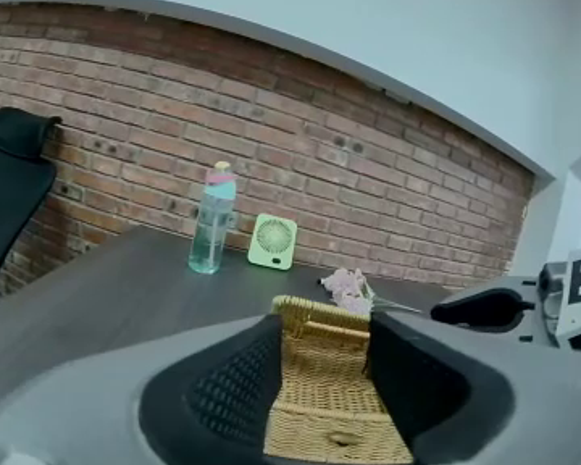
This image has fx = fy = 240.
the spot at pixel (304, 175) range from camera ... 80.7cm
the spot at pixel (459, 65) range from camera ... 61.3cm
the spot at pixel (204, 139) range from camera ... 75.0cm
the spot at pixel (126, 134) range from camera ... 72.1cm
the spot at pixel (425, 149) range from camera ... 81.9cm
the spot at pixel (267, 188) range from camera ... 80.7cm
depth at the spot at pixel (459, 123) ... 73.0cm
the spot at pixel (459, 123) / the spot at pixel (204, 139) distance ... 93.6cm
